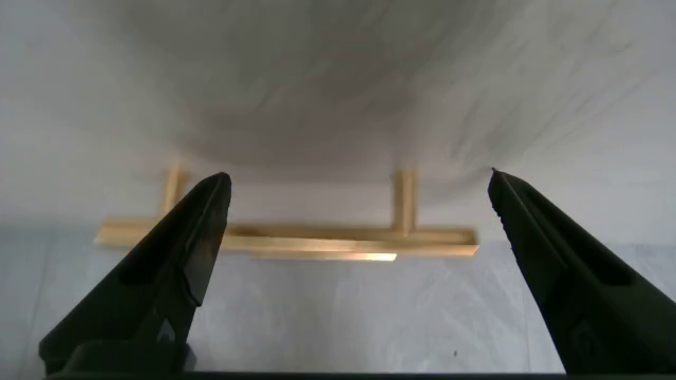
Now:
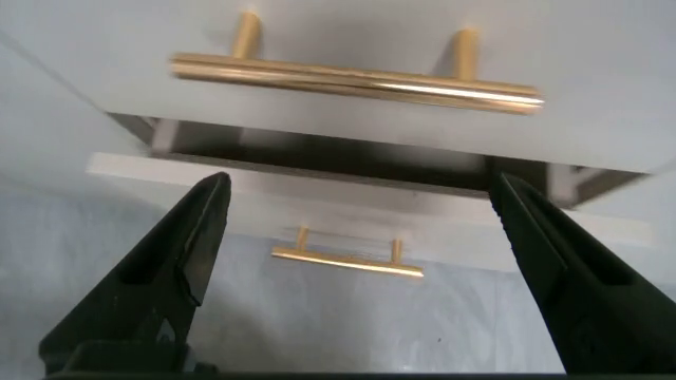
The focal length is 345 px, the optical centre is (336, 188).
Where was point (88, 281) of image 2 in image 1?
out of view
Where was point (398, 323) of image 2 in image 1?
[397, 337]
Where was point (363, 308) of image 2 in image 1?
[348, 323]
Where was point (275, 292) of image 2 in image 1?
[223, 316]
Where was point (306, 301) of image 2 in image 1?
[269, 322]
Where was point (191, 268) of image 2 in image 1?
on the gripper
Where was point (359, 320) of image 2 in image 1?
[344, 339]
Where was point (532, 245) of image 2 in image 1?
on the gripper
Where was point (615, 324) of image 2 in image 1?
on the gripper
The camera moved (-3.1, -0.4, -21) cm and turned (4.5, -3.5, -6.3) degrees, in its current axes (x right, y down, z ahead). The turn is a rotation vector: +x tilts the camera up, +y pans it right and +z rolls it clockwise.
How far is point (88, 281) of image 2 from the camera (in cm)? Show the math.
In image 1: out of view, so can't triangulate
Estimated depth ≈ 75.9 cm
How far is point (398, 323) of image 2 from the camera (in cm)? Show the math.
In image 1: (397, 337)
Lens distortion: small
With the camera's turn undone = (397, 337) rotated by (-4.5, 3.5, 6.3) degrees = (403, 380)
Parallax in y = 380 - 323 = 57 px
Pixels from centre = 380 - 188 = 192 px
Depth = (focal length * move down - pixels from centre * move ahead) / parallax = (345 * (-0.4) - 192 * (-21)) / 57 = (-138 - (-4032)) / 57 = 3894 / 57 = 68.3 cm
